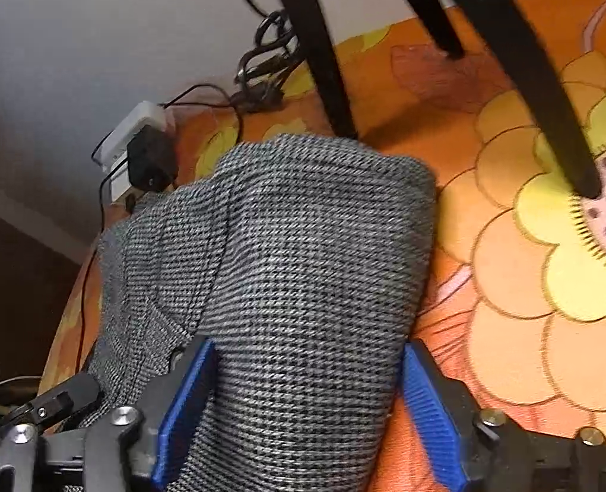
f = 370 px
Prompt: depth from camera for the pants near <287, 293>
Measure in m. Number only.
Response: 0.115

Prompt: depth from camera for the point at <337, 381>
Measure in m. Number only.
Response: 0.106

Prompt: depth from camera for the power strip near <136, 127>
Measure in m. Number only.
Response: 0.338

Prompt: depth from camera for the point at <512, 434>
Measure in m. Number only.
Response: 0.066

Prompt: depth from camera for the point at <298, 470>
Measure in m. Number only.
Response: 0.096

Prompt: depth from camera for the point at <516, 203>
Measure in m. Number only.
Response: 0.127

